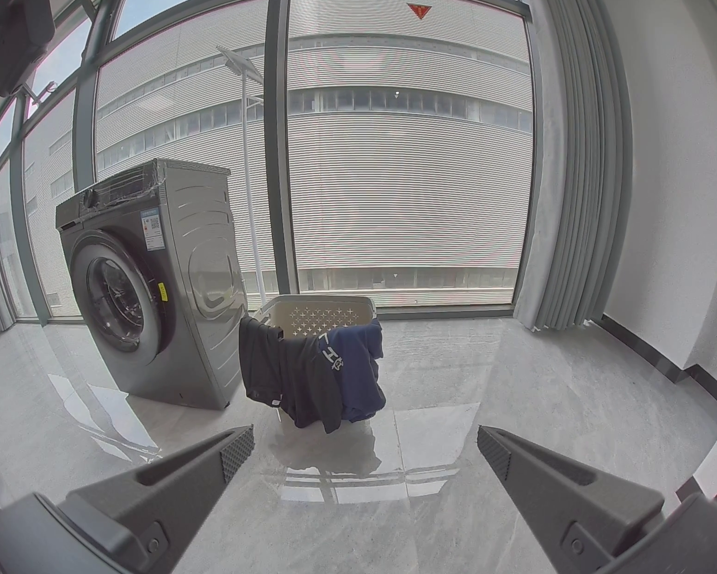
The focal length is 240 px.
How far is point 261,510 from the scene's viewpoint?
1.412 ft

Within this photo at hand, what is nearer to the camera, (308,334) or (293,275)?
(308,334)

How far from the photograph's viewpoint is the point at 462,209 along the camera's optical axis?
129.7 centimetres

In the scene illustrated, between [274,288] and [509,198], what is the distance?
151.8 centimetres

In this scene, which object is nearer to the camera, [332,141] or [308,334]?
[308,334]

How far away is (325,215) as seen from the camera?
1294 millimetres

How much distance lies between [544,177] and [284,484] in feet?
5.590

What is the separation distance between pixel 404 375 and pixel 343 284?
0.674 m

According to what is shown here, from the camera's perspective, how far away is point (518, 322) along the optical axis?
1.354 meters

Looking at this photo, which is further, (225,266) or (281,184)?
(281,184)

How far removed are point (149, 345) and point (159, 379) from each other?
199 millimetres

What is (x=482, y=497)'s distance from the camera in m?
0.443

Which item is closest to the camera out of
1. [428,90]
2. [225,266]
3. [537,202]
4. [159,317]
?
[159,317]

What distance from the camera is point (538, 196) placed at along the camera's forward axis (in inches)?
46.79

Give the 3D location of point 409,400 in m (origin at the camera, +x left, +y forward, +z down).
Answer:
(-0.187, 0.814, 0.413)

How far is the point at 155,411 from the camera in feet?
2.282

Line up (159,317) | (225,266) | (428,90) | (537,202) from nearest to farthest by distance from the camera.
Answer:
(159,317) < (225,266) < (428,90) < (537,202)

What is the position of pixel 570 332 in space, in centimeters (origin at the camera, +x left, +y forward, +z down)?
(-134.5, 120.0, 26.1)

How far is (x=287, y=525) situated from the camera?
401 mm

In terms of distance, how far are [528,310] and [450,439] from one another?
97.2cm

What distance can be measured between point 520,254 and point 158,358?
194.3 centimetres

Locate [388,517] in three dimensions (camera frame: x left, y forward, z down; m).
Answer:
(-0.074, 0.427, 0.552)

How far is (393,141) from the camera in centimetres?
116.7
